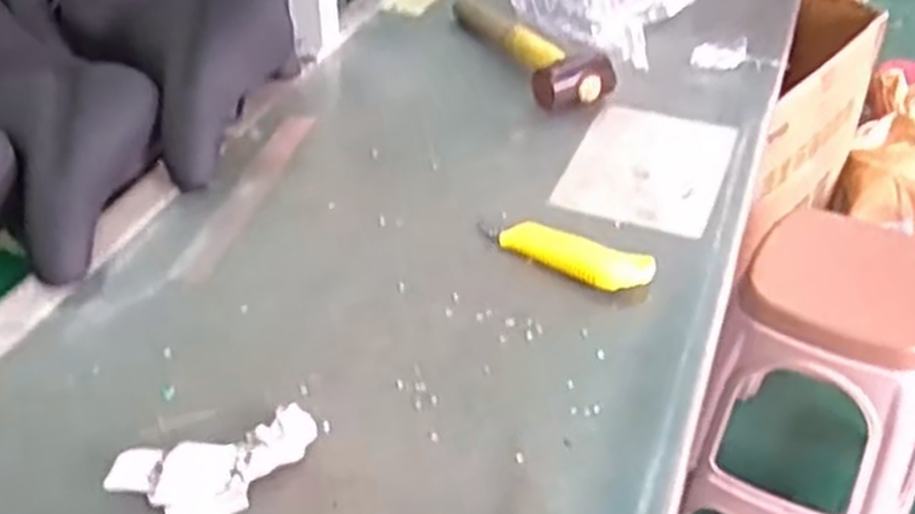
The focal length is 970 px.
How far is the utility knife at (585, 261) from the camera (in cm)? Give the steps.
Edges: (496, 235), (652, 281)
Physical span parallel to the image plane ≈ 13.7 cm
Span in the image = √((652 - 496)² + (281 - 235)²) = 163 px
Depth = focal length · physical span / span in the image = 970 · 13.7 / 163 = 81.5 cm
